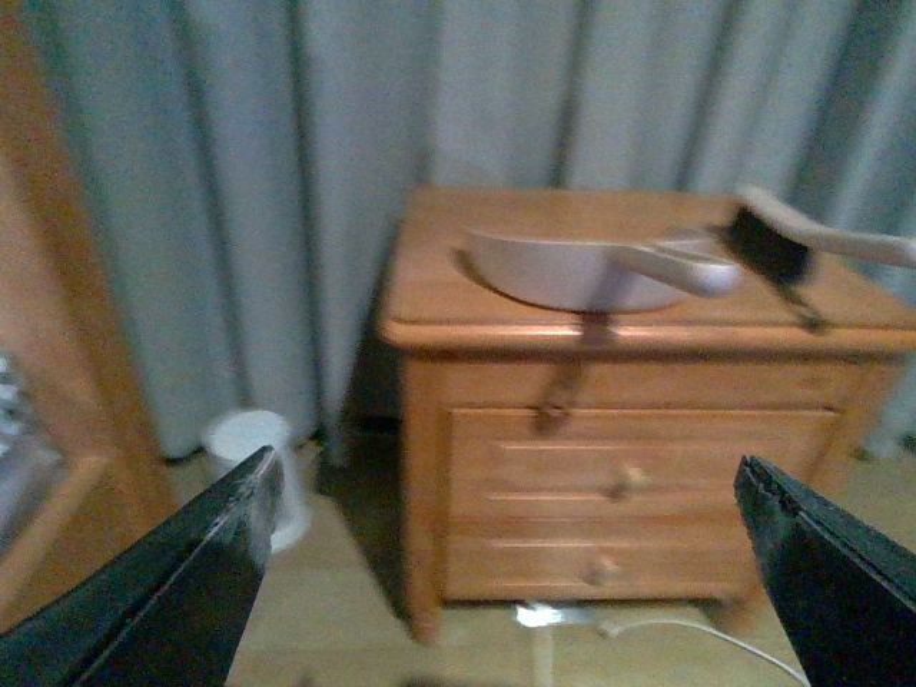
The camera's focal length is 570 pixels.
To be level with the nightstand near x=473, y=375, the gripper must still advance 0.339 m.
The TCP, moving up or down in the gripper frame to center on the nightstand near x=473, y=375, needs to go 0.196 m down.
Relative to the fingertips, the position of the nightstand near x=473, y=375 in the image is higher.
